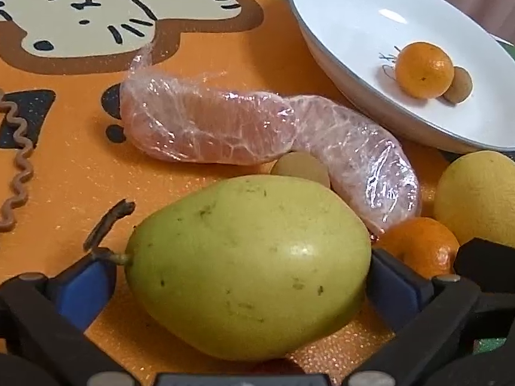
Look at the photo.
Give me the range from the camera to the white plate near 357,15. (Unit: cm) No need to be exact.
I'd estimate 33cm.
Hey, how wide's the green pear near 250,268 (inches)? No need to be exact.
Something like 3in.
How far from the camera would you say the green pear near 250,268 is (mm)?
115mm.
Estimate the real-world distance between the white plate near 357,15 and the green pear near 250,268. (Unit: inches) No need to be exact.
Roughly 11in in a straight line.
